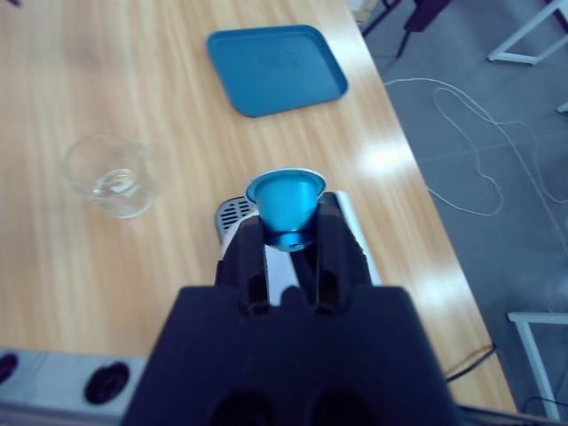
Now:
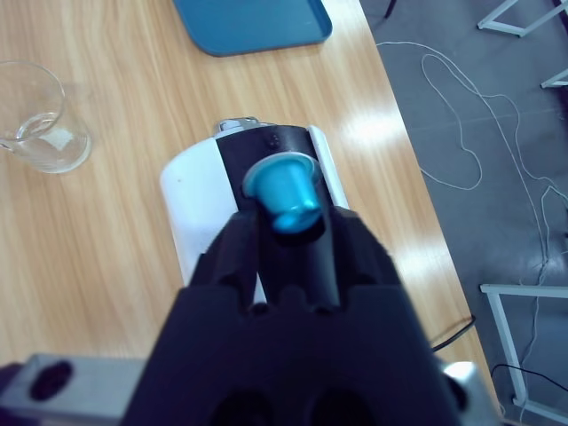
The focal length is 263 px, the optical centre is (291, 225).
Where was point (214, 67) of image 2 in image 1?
[250, 127]
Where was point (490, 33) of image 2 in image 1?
[501, 63]
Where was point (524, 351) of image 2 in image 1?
[558, 383]
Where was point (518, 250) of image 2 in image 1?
[546, 277]
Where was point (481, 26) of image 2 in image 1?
[491, 58]
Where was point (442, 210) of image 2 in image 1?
[463, 237]
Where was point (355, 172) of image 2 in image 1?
[372, 209]
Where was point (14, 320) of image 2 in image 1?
[88, 341]
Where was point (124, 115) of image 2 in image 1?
[179, 169]
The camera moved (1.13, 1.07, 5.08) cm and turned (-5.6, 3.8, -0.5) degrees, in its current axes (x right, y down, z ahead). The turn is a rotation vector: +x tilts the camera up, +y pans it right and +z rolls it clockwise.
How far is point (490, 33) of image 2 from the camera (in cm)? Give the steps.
Same point in image 1: (501, 63)
Lens distortion: too large to triangulate
Estimated depth ~ 222.2 cm
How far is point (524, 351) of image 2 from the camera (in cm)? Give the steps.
Same point in image 1: (558, 383)
Lens distortion: too large to triangulate
Estimated depth ~ 166.3 cm
